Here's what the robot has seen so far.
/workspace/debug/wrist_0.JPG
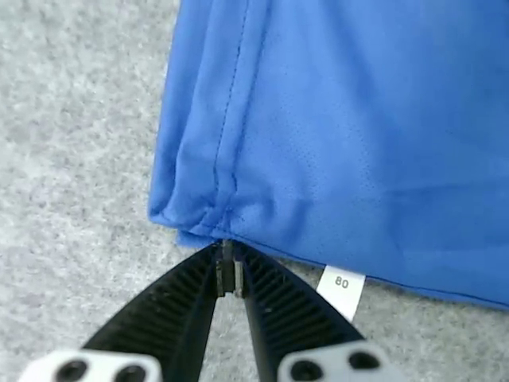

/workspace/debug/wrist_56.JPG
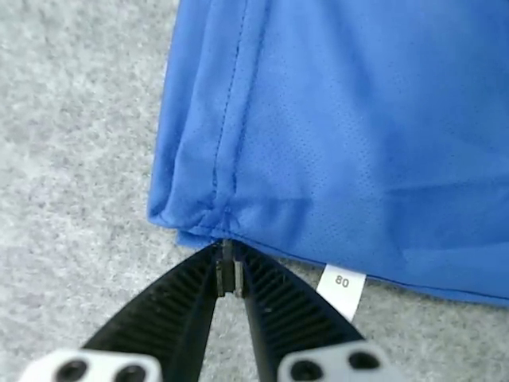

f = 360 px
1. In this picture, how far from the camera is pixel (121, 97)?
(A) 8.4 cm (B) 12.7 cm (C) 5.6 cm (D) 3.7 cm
B
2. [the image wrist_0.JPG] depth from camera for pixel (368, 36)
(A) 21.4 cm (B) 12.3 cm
B
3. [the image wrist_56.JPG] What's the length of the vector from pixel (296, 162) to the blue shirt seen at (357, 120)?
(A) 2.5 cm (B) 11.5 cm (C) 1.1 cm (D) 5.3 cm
A
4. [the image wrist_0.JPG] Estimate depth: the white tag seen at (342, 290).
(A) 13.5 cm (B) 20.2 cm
A
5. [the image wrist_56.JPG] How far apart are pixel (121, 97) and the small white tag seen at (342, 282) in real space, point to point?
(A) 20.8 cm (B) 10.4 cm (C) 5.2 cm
B
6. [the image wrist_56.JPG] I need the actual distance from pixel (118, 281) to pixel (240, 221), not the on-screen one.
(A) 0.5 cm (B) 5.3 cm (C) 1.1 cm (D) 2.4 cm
B
